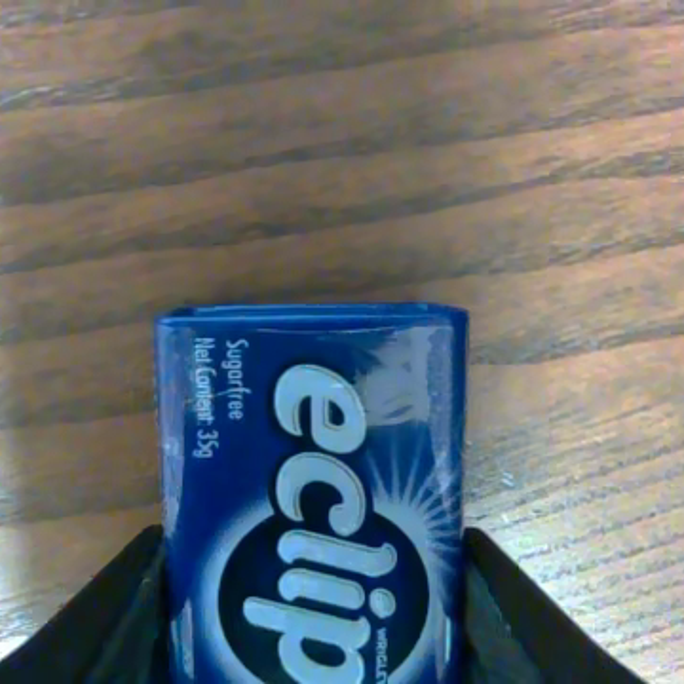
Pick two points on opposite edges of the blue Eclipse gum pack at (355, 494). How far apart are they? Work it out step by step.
True size ~ 3.7 cm
Edge pixels: (164, 494), (460, 494)
Size in the image = 460 - 164 = 296 px
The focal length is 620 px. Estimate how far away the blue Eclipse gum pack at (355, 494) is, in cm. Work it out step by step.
Distance from the camera = focal length * true size / size in the image = 620 * 3.7 / 296 = 7.8 cm
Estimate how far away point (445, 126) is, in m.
0.093
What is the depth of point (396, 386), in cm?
7.5
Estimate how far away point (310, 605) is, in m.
0.077
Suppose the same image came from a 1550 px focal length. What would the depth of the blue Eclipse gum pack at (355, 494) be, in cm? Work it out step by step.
Distance from the camera = focal length * true size / size in the image = 1550 * 3.7 / 296 = 19.4 cm
